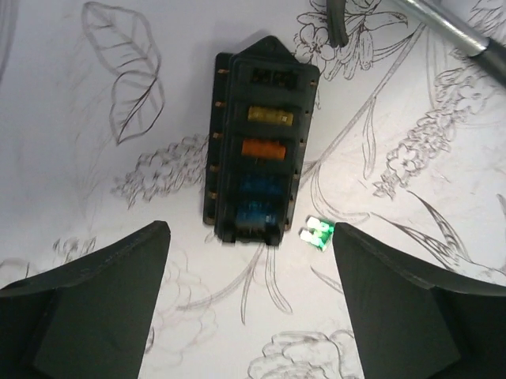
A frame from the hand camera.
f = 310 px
claw tip to the fuse box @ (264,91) distance (inches): 2.5
